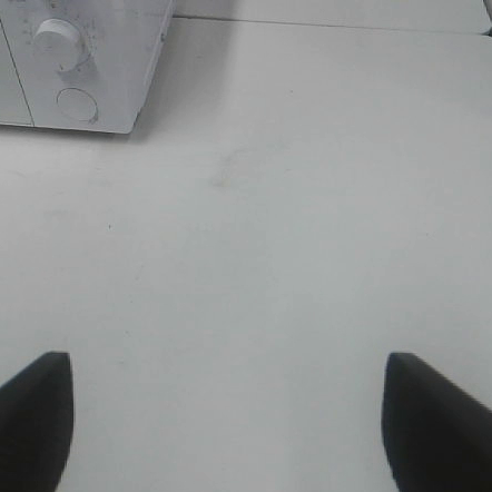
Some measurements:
Assuming the axes x right, y down, z forward, what is the location of the round knob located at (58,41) in centimetres relative to the camera? (-13.3, -15.8, 43.3)
Describe the round button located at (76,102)'s position with the gripper's fingertips as the reference point: three values x, y, z in centimetres, camera axes x right, y down, z forward. (-13.7, -15.9, 37.7)
